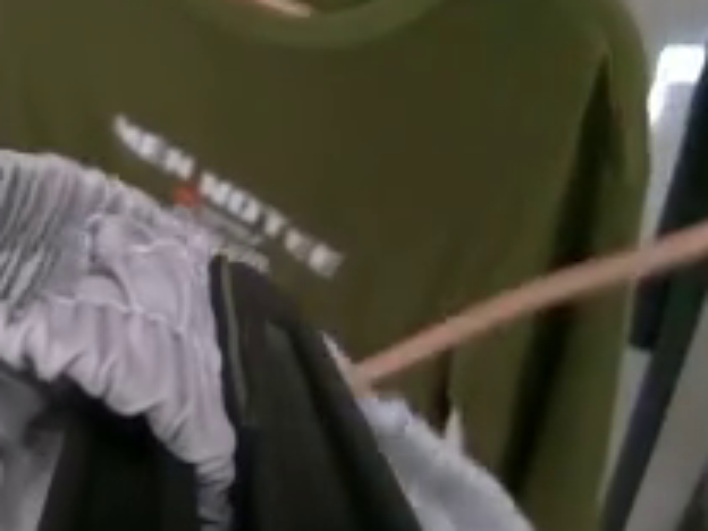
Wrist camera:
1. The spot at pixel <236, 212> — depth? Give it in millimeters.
It's 569 millimeters away.
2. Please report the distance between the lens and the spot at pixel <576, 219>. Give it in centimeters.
The camera is 49.4 centimeters from the spot at pixel <576, 219>.
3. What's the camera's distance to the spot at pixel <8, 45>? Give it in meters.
It's roughly 0.543 meters from the lens.
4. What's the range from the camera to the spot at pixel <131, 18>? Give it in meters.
0.499 meters from the camera.
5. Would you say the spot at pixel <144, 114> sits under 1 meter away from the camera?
yes
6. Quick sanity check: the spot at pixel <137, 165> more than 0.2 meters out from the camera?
yes
